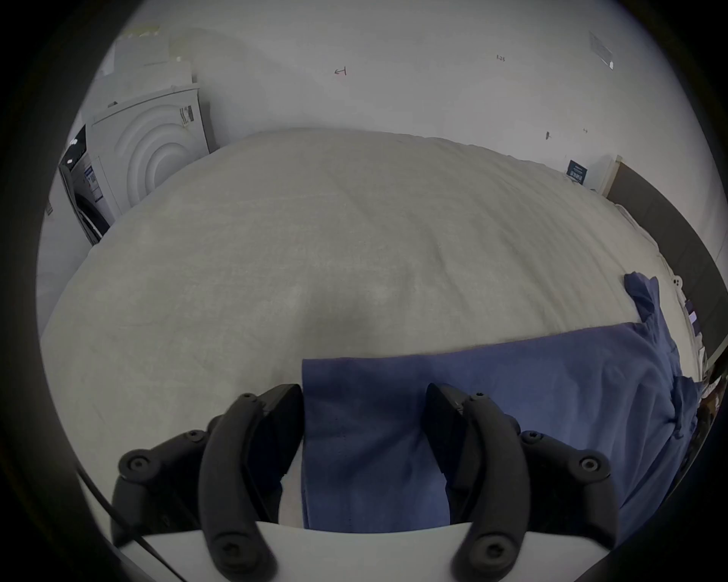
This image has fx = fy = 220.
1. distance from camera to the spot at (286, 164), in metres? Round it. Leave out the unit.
0.32
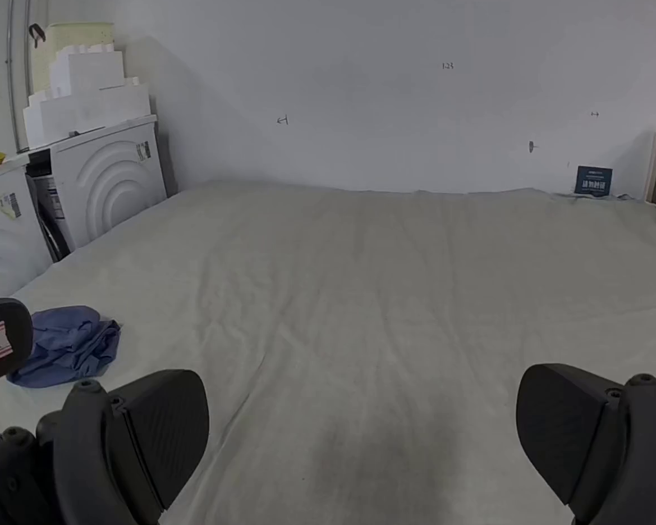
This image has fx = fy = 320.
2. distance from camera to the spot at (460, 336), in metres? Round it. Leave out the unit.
0.48
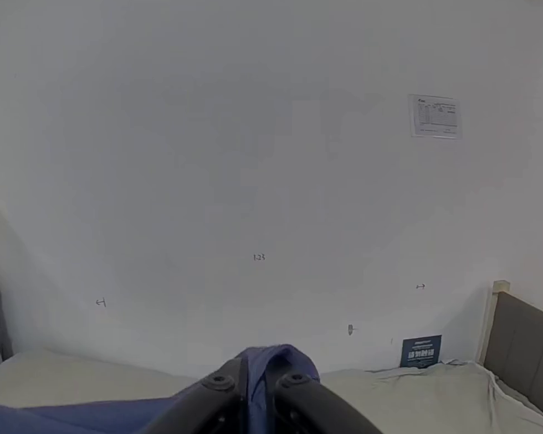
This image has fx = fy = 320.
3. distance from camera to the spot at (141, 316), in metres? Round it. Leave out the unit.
1.12
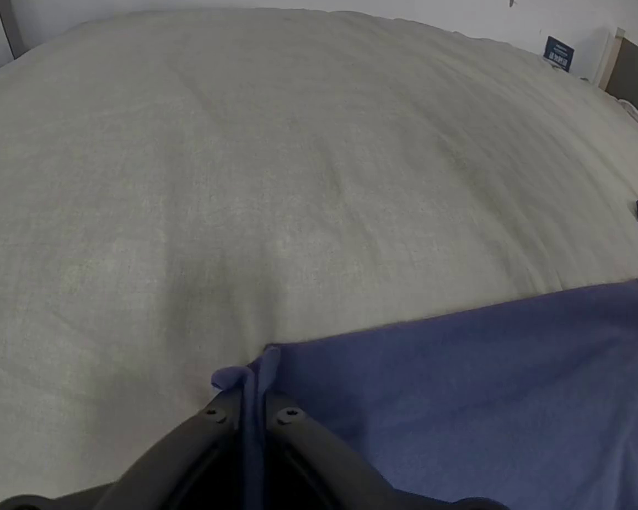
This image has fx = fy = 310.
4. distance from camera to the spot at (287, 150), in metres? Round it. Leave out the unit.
0.18
